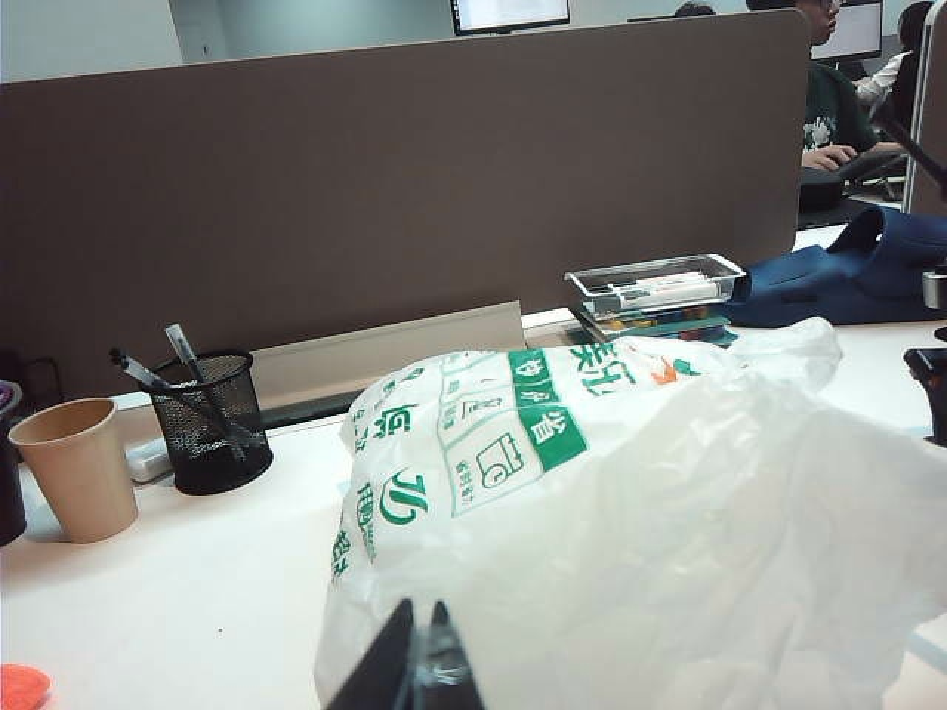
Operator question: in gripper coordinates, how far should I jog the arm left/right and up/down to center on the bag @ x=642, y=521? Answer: 0.071 m to the right; 0.110 m down.
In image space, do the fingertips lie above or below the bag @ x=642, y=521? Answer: Below.
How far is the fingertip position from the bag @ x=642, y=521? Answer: 0.193 m.
